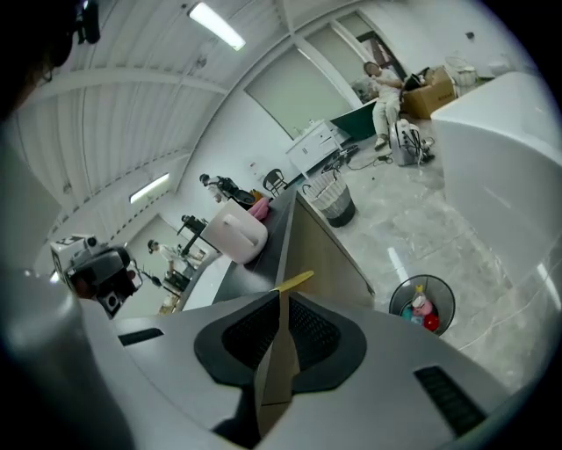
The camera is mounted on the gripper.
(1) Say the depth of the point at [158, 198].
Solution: 11.3 ft
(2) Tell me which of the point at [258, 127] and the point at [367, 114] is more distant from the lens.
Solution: the point at [258, 127]
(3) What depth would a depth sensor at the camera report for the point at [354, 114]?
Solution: 5.7 ft
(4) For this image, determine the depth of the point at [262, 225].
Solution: 0.8 ft
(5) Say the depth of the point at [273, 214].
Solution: 1.0 ft
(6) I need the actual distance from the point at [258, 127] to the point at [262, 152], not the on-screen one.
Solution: 2.0 ft
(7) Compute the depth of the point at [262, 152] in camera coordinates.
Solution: 9.9 ft
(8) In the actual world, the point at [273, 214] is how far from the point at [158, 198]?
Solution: 17.2 ft
